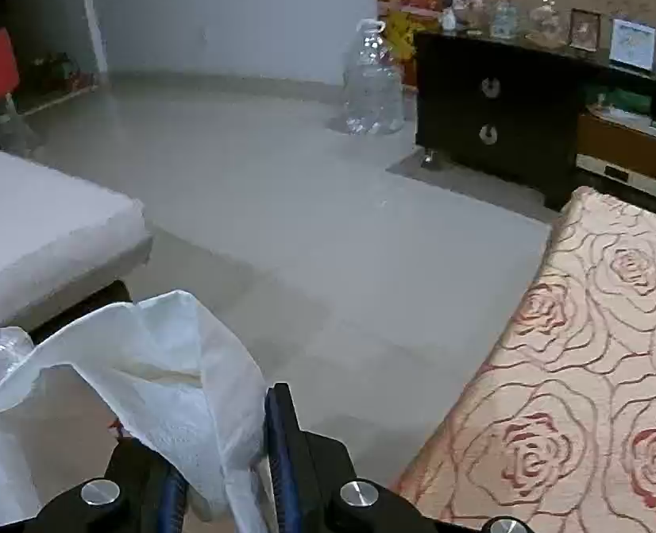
Operator: Checking: how far is point x=174, y=390 from the white tissue at pixel x=154, y=387?
Robot: 4 millimetres
Operator: Checking: how far is point x=215, y=272 from point x=409, y=61?
Robot: 1226 millimetres
Operator: Checking: how far is point x=137, y=84 from point x=591, y=45?
Robot: 2865 millimetres
Operator: Checking: how far is point x=55, y=112 from point x=330, y=524?
Robot: 3426 millimetres
Operator: So how much further back is point x=55, y=112 than point x=174, y=390, then?
Robot: 2688 millimetres
Operator: For this image, determine the depth of point x=215, y=272.
Robot: 1153 millimetres
Operator: Which is farther out, the white tissue at pixel x=154, y=387 or point x=409, y=61?
Robot: point x=409, y=61
